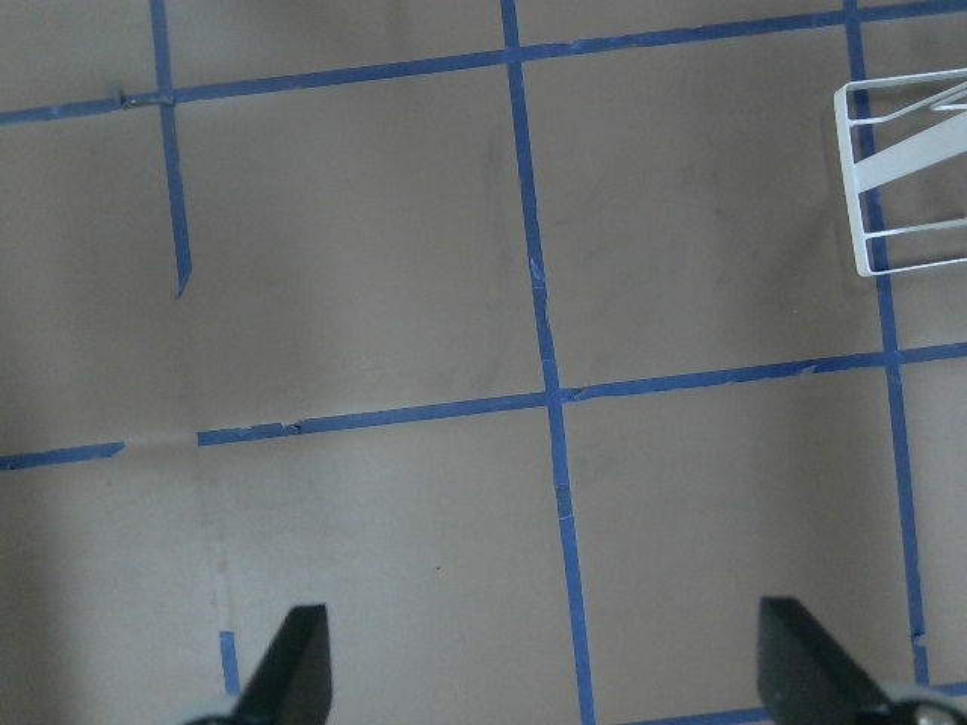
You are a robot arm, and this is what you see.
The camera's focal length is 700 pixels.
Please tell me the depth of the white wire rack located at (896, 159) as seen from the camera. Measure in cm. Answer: 42.9 centimetres
